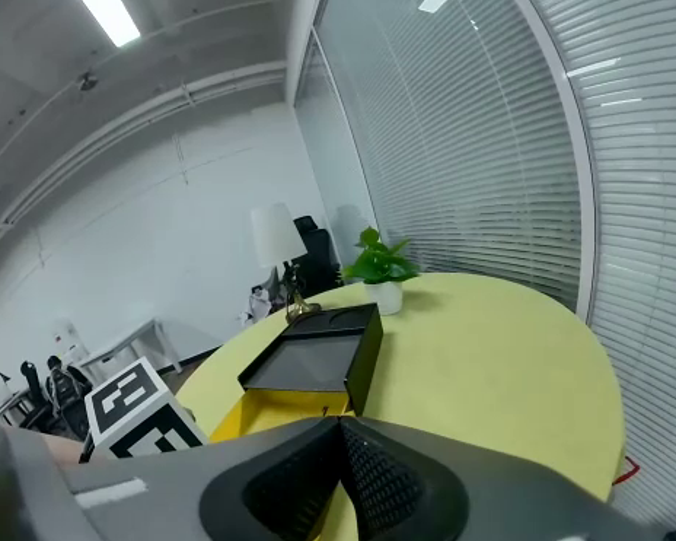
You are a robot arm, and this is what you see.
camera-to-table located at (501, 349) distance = 1.0 feet
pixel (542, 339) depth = 1.0 feet
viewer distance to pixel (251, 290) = 8.1 feet
